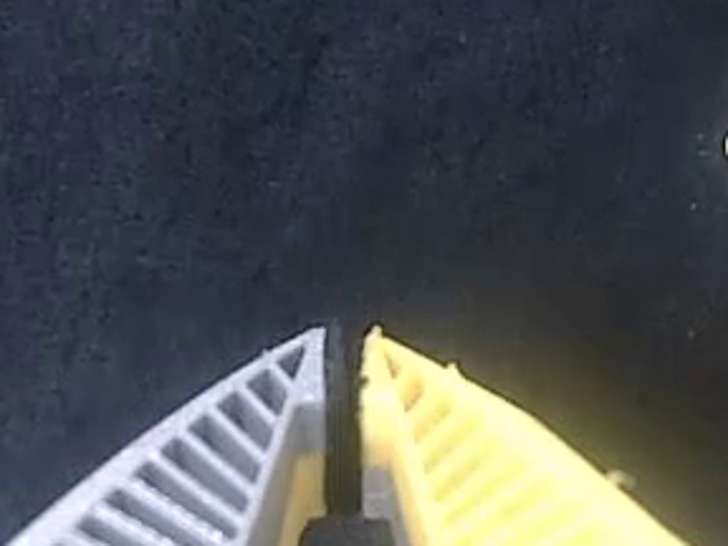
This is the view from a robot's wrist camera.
Query: Check if point (430, 506) is closer to camera than point (29, 36).
Result: yep
Query: What's the camera depth reading for point (233, 132)? (Unit: m) Reply in plain English.
Result: The depth of point (233, 132) is 0.169 m.
Query: Estimate how far from the lens point (580, 34) is. (Unit: m) Reply in plain English.
Result: From the viewpoint of this photo, point (580, 34) is 0.165 m away.
Query: Tell me the distance from the camera to point (438, 79). (Unit: m) Reply in plain English.
Result: From the lens, point (438, 79) is about 0.166 m away.
Query: Can you tell how far point (709, 448) is from the camera? (Unit: m) Reply in plain English.
Result: The range from the camera to point (709, 448) is 0.156 m.
Query: What's the z-distance of point (678, 279) from the camera? (Unit: m) Reply in plain English.
Result: The depth of point (678, 279) is 0.159 m.
